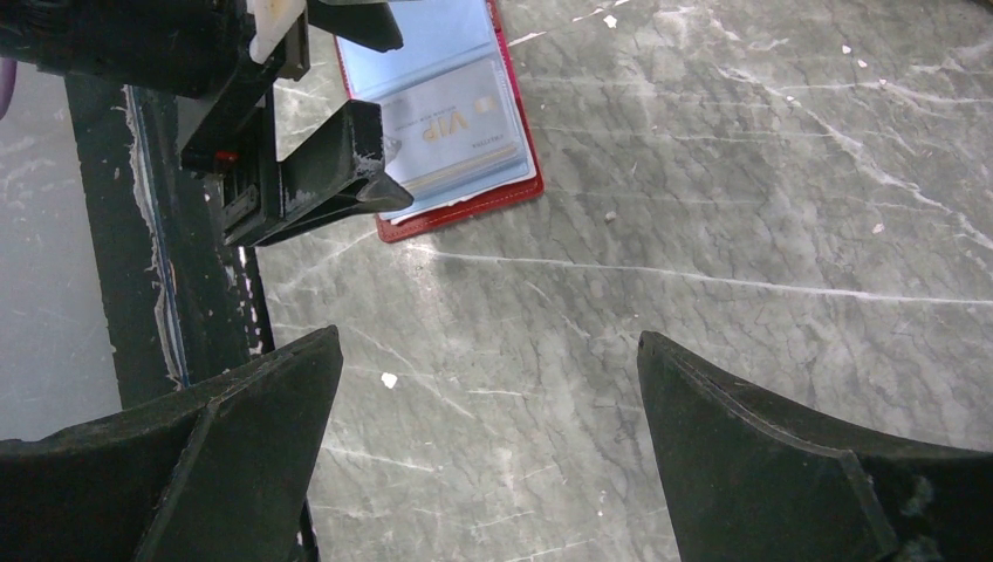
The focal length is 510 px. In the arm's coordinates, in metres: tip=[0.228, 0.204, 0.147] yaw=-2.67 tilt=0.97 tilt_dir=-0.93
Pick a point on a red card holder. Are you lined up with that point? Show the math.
Red card holder: pixel (526, 190)
Spot straight below the gripper: (554, 332)
Error right in the image ≈ -0.015 m
Error up in the image ≈ 0.080 m
Image right, in the arm's axes = (cos(yaw), sin(yaw)) = (cos(-2.67), sin(-2.67)) = (-0.891, -0.454)
Image up, in the arm's axes = (-sin(yaw), cos(yaw)) = (0.454, -0.891)
Move = error right × image right + error up × image up = -0.015 × (-0.891, -0.454) + 0.080 × (0.454, -0.891) = (0.050, -0.064) m
Target = tip + move = (0.228, 0.204) + (0.050, -0.064) = (0.278, 0.140) m
Length of the move = √(0.050² + (-0.064)²) = 0.081 m
Lined up (within 0.02 m)? 0.081 ≥ 0.02, so no
